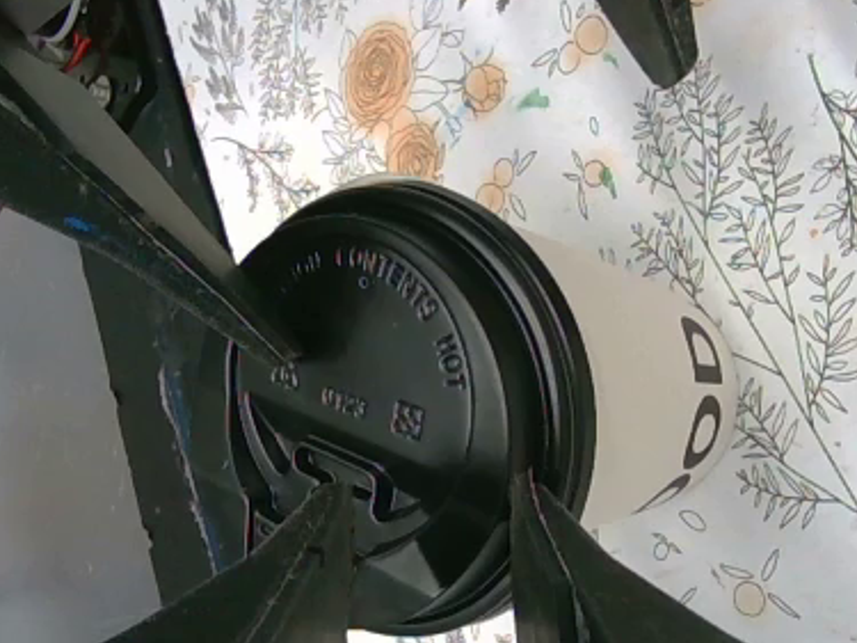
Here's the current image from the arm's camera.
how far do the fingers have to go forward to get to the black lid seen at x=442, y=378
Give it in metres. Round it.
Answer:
Approx. 0.02 metres.
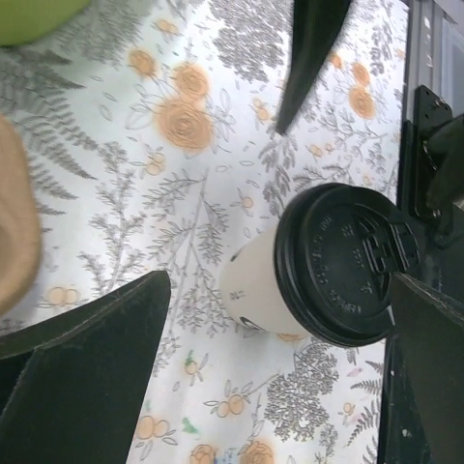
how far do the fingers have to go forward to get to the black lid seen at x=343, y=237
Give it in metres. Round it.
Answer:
Approx. 0.04 metres.
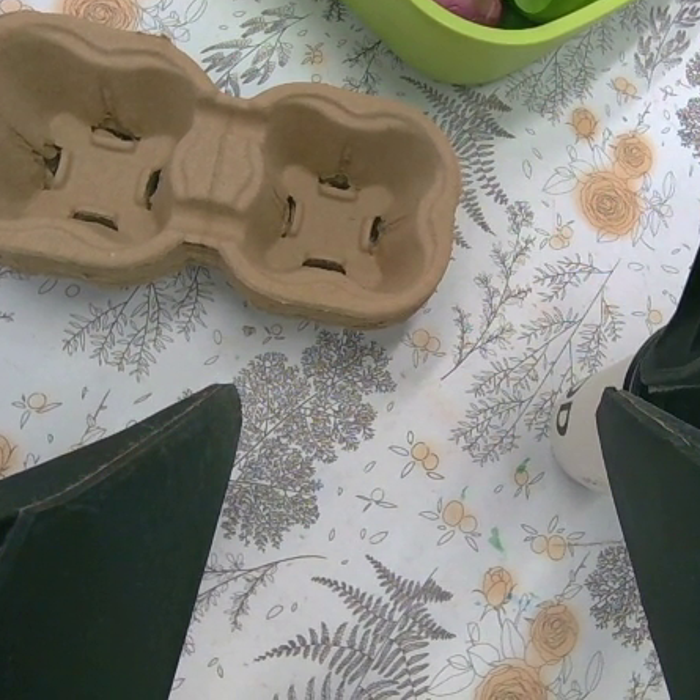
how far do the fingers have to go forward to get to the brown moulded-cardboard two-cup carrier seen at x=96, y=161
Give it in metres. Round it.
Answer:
Approx. 0.16 metres.
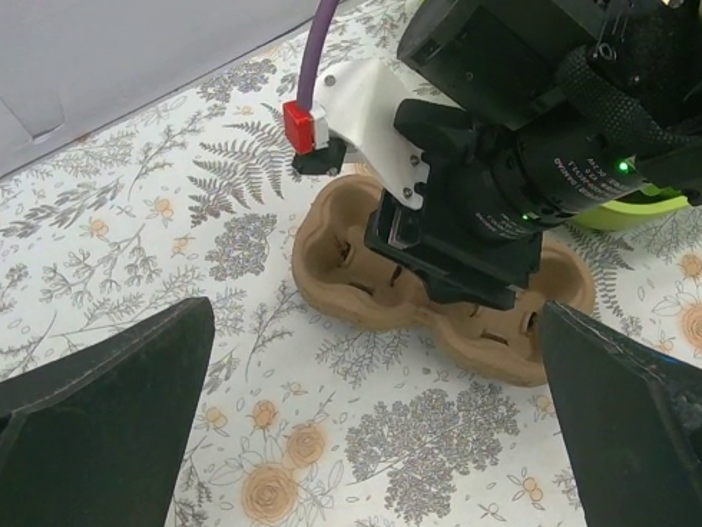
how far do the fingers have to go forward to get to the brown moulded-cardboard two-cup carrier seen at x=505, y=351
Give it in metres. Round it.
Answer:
Approx. 0.11 metres.
